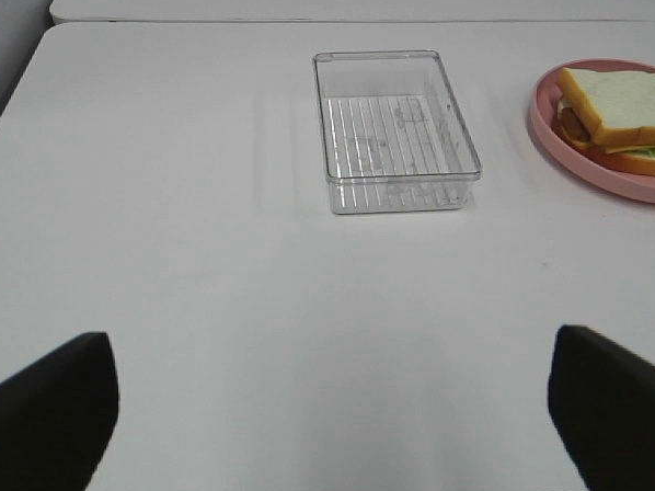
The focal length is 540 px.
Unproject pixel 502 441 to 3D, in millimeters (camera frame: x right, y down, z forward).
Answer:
(114, 127, 359)

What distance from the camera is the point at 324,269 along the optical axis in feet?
1.451

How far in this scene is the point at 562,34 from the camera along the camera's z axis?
26.58 inches

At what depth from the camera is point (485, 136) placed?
55.1 centimetres

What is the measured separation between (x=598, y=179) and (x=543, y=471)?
27.4 cm

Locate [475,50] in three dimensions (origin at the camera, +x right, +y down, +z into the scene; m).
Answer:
(0.180, -0.236, 0.648)

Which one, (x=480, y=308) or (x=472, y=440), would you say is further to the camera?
(x=480, y=308)

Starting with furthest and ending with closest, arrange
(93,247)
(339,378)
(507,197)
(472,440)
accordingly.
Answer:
(507,197)
(93,247)
(339,378)
(472,440)

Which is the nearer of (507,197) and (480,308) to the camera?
(480,308)

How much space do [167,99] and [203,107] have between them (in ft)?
0.139

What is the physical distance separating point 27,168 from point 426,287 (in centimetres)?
37.9

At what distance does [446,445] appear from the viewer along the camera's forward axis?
35.6 centimetres

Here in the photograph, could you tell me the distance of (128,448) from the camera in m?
0.351

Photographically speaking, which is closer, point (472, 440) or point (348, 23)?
point (472, 440)

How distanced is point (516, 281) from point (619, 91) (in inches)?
9.02

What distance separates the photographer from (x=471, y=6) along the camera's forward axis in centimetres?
71.5

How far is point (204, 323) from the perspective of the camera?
0.408 metres

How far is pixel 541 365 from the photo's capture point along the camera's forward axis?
393mm

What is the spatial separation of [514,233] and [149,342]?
31.1cm

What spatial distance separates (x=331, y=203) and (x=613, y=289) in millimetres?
242

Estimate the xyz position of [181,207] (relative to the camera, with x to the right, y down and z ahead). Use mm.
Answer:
(-129, -34, 480)

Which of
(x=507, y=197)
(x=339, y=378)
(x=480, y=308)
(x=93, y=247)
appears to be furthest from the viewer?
(x=507, y=197)

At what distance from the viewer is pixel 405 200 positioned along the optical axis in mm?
476
